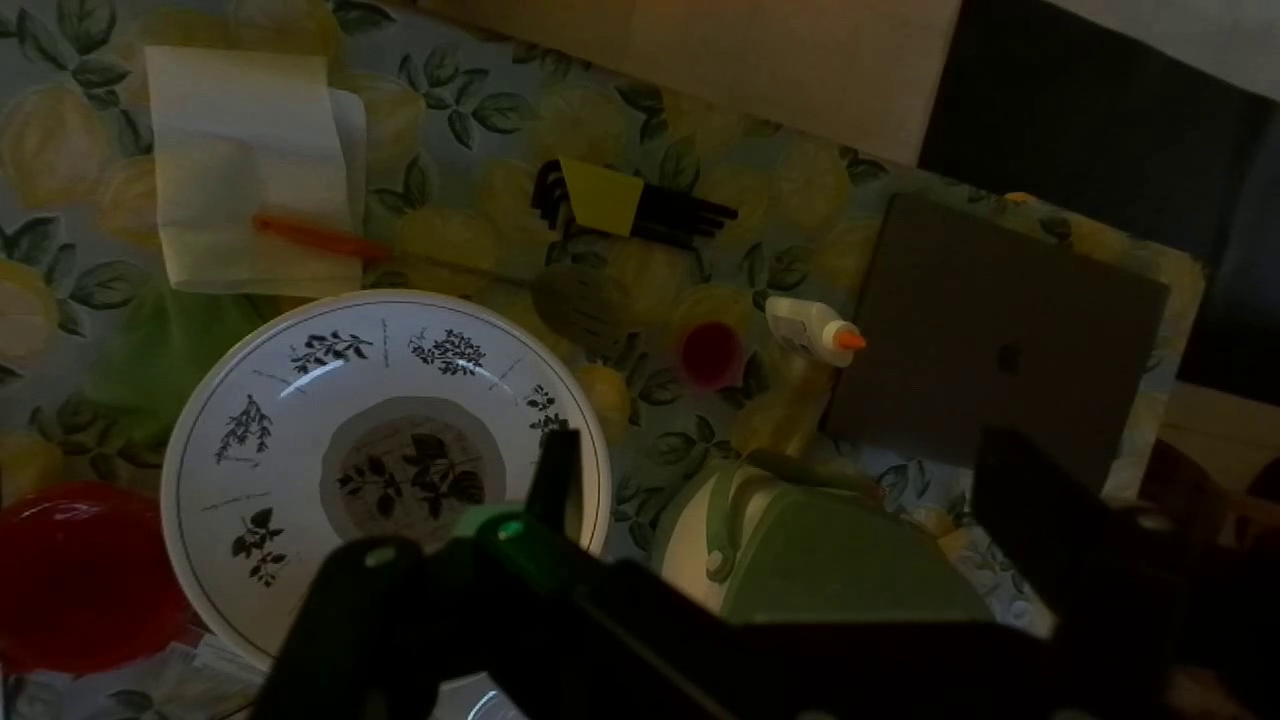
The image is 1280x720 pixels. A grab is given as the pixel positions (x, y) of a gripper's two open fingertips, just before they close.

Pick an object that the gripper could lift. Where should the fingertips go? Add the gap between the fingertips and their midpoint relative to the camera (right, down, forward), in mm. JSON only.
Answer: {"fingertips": [[796, 361], [865, 318]], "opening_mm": 74, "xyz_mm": [159, -22, 630]}

